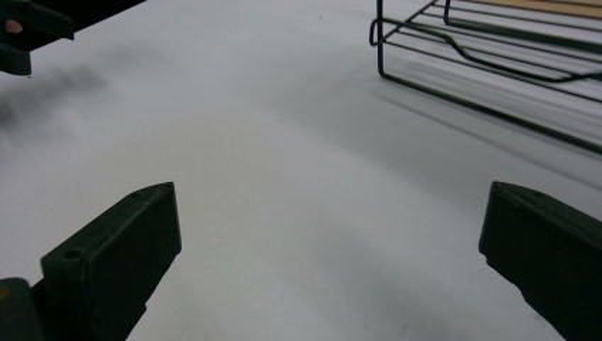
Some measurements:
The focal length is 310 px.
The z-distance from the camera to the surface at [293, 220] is 18.7 centimetres.
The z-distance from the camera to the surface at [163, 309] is 16.5 centimetres.
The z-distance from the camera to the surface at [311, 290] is 15.8 centimetres.
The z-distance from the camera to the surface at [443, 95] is 23.4 centimetres.
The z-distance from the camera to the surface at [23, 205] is 24.1 centimetres.
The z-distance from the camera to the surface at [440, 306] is 14.2 centimetres.
